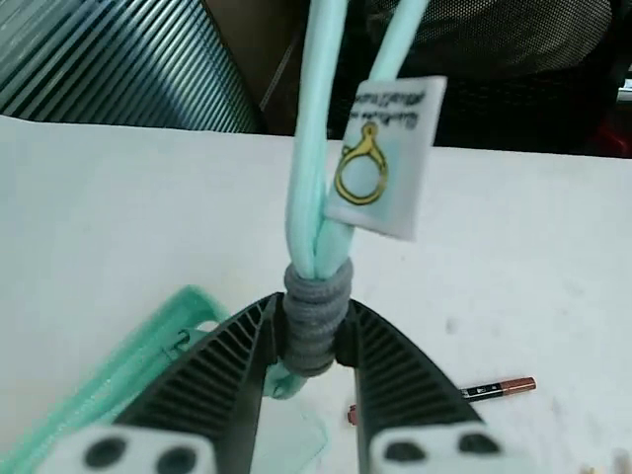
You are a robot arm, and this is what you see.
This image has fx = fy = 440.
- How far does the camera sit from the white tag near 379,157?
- 4.1 in
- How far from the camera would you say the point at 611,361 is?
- 13.3 in
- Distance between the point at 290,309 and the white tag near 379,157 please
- 2.0 in
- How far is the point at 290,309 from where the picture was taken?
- 5.0 in
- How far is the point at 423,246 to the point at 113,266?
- 12.3 in
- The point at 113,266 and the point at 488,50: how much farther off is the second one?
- 8.1 in
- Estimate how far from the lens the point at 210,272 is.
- 17.1 in
